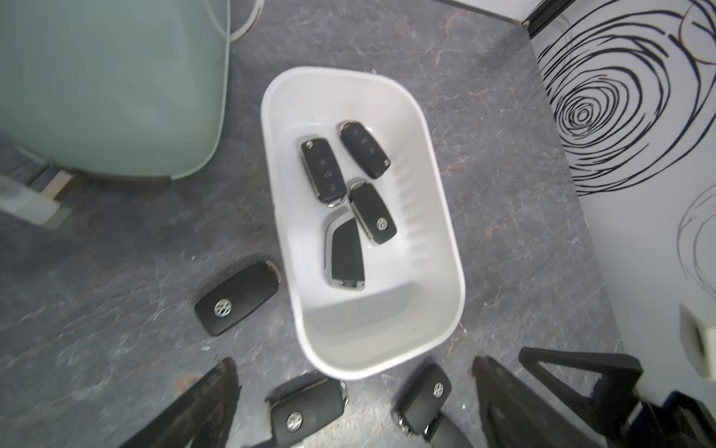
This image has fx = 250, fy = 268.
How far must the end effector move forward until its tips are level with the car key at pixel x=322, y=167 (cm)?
19.5 cm.
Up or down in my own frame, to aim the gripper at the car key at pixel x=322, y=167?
Up.
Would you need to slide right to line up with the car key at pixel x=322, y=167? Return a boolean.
False
